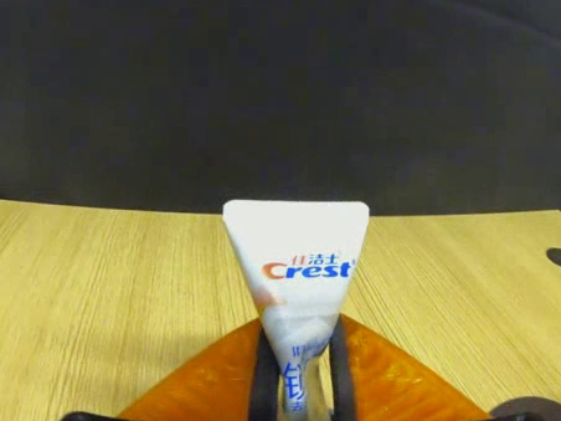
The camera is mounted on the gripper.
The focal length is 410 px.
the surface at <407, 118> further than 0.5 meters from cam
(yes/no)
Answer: no
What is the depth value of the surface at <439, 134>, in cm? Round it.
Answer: 43 centimeters
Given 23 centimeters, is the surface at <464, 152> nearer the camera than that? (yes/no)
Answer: no
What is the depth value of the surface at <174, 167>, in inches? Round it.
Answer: 17 inches
